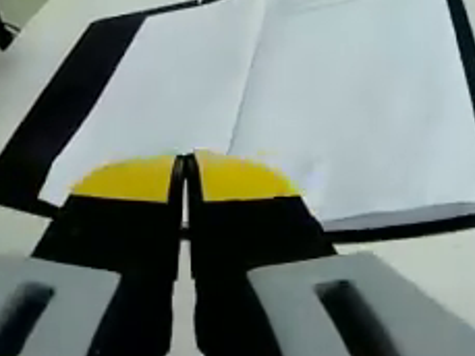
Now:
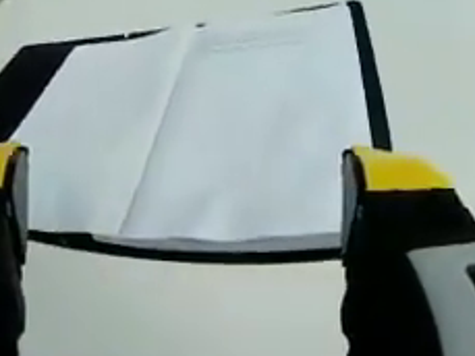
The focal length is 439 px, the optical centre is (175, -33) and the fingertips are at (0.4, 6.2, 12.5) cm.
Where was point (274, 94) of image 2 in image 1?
[364, 50]
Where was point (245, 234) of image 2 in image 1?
[342, 212]
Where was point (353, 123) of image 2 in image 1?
[449, 74]
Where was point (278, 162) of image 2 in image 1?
[376, 124]
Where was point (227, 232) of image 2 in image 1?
[325, 209]
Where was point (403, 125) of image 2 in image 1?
out of view
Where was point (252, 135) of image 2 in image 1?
[344, 97]
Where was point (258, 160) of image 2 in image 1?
[353, 125]
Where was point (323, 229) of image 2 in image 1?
[433, 200]
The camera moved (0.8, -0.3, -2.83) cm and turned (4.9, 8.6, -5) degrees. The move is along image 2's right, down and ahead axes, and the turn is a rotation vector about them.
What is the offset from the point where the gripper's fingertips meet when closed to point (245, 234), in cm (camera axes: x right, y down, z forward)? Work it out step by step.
Match in image 1: (342, 212)
Lens distortion: large, but it has little effect on this depth
Corrected for the turn = (342, 212) rotated by (-4.9, -8.6, 5) degrees = (254, 263)
Disparity in y = 263 - 234 = 29 px
Pixels from centre = 263 - (-33) = 296 px
Depth = (focal length * move down - pixels from centre * move ahead) / disparity = (439 * (-0.3) - 296 * (-2.83)) / 29 = (-131.7 - (-837.68)) / 29 = 705.98 / 29 = 24.3 cm
Right of the camera ≈ 4.5 cm
Down from the camera ≈ 17.3 cm
From the fingertips = (right, down, depth) - fingertips = (4.5, 17.3, 24.3) - (0.4, 6.2, 12.5) = (4.1, 11.1, 11.8) cm
Is that point where the fingertips would close? no
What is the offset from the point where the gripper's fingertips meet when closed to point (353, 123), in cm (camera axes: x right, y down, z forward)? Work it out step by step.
Match in image 1: (449, 74)
Lens distortion: too large to triangulate
Depth by eye ≈ 31.4 cm
Right of the camera ≈ 14.2 cm
Down from the camera ≈ 12.4 cm
From the fingertips = (right, down, depth) - fingertips = (14.2, 12.4, 31.4) - (0.4, 6.2, 12.5) = (13.8, 6.2, 18.9) cm
Is that point where the fingertips would close? no
